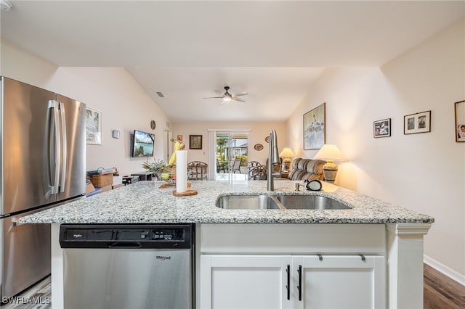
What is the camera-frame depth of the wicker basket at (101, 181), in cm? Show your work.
Opposite edges: (89, 178), (113, 177)
Actual size across the view ~ 36.0 cm
Apparent size = sqrt((113 - 89)**2 + (178 - 177)**2) = 24 px
Focal length ~ 190 px
Distance = focal length * actual size / apparent size = 190 * 36.0 / 24 = 285.0 cm
